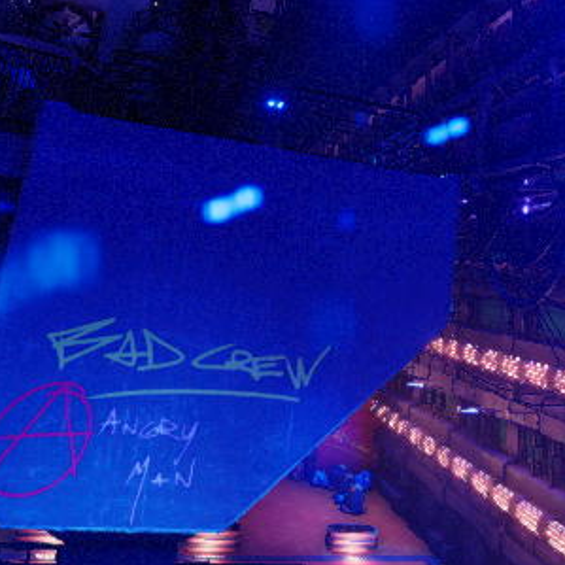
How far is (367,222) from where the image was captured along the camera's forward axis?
35.0ft

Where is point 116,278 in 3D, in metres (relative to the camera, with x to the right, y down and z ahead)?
(-2.53, -0.16, 10.02)

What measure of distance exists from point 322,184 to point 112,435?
5072mm

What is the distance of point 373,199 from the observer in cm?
1066

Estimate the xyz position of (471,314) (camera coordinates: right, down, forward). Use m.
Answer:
(9.13, 1.40, 28.84)

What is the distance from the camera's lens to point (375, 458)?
128 feet

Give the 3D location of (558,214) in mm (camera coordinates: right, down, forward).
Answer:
(10409, -2553, 21599)

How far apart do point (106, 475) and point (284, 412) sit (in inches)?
108

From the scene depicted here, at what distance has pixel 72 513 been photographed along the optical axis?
10076 mm

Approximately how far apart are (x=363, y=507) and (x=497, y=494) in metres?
12.3

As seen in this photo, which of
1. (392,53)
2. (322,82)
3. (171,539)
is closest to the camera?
(171,539)

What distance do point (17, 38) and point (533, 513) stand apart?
23270mm

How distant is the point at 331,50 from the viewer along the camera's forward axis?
763 inches

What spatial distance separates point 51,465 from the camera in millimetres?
10002

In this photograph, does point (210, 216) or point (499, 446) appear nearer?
point (210, 216)

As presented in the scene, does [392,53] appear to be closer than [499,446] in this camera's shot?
Yes

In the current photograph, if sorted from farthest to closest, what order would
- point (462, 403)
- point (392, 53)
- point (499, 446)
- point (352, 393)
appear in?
point (462, 403), point (499, 446), point (392, 53), point (352, 393)

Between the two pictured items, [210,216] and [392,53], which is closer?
[210,216]

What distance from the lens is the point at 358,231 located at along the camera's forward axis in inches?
419

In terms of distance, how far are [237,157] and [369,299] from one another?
11.0ft

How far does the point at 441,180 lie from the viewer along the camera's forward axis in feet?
35.6

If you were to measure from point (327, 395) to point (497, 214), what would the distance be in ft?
20.9

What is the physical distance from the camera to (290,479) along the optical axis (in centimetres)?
3836
